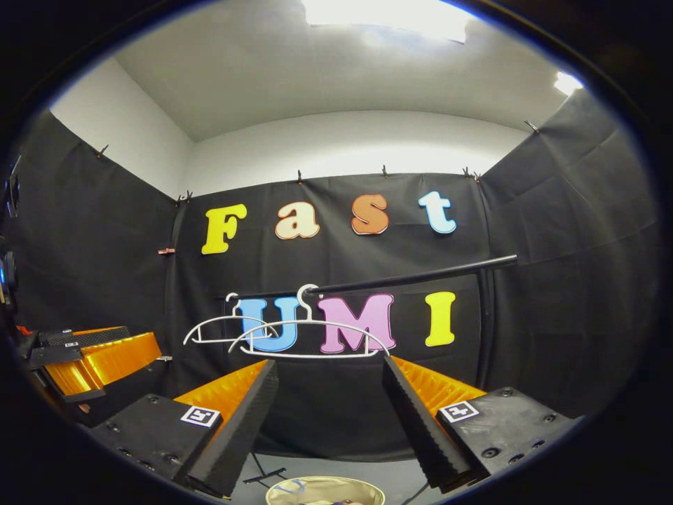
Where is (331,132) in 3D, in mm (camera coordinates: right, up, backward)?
(-28, 1307, -1853)

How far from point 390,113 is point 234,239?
2.22 m

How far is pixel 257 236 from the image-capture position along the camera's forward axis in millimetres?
1093

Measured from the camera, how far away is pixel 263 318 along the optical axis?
0.96 metres

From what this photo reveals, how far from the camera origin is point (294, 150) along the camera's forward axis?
5.811 ft

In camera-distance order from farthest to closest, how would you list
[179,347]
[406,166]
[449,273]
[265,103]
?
[265,103] → [406,166] → [179,347] → [449,273]

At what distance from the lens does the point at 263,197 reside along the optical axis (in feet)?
3.88

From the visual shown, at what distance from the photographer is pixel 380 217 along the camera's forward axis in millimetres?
1129

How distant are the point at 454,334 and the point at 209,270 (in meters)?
1.28

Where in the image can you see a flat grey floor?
(359, 470)

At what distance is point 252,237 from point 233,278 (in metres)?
0.26

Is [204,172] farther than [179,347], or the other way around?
[204,172]

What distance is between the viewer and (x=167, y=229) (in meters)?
1.04

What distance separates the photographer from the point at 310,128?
189.5 centimetres

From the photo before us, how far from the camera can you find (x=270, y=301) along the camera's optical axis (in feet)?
3.23

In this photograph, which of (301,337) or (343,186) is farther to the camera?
(343,186)

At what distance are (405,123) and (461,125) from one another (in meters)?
0.80

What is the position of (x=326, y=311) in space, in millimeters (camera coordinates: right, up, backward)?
(-44, -296, -964)
